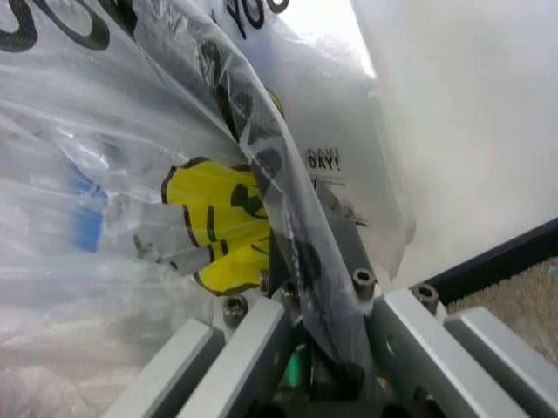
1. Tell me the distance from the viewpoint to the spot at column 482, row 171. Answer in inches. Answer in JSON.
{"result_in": 15.1}
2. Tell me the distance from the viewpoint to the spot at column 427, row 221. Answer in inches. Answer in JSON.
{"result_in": 16.5}
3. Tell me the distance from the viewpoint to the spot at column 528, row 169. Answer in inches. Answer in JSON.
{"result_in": 14.8}
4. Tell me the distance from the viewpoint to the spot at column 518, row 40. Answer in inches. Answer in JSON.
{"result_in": 12.6}
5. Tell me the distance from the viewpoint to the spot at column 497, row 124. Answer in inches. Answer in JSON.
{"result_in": 14.0}
